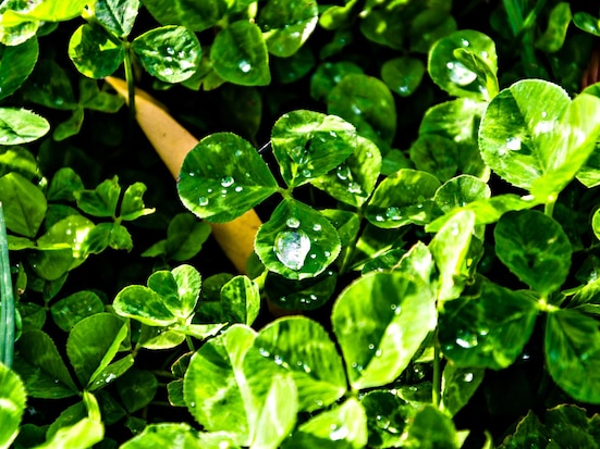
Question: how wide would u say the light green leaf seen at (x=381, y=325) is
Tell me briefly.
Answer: Roughly 15mm.

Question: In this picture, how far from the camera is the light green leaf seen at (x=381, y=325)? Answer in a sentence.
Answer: The depth is 182mm.

